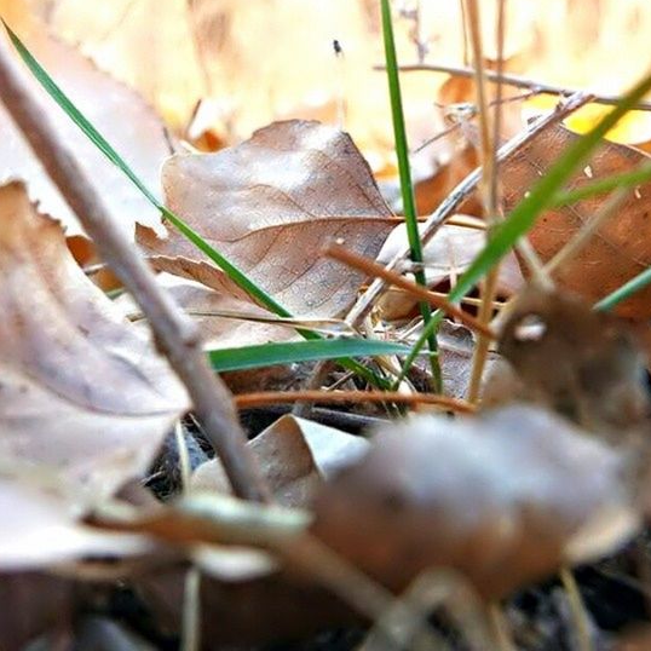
### How far off is the bare stick at (460, 199) from whoever took this picture? Use mm. Digits only.
350

### distance camera the curled dry leaf at (478, 500)
Use mm. Digits only.
212

